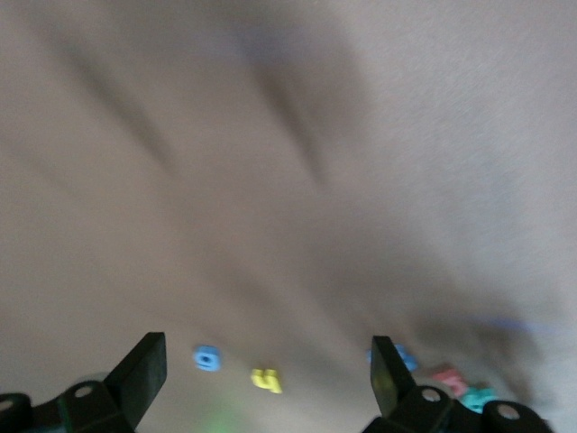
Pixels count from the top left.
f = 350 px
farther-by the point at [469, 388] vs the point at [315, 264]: 3 in
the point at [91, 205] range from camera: 10 in
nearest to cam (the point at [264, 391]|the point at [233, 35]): The point at [233, 35]
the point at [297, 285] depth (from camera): 11 in
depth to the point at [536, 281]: 10 in
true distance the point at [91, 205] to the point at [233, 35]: 6 in
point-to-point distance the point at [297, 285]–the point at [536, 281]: 7 in
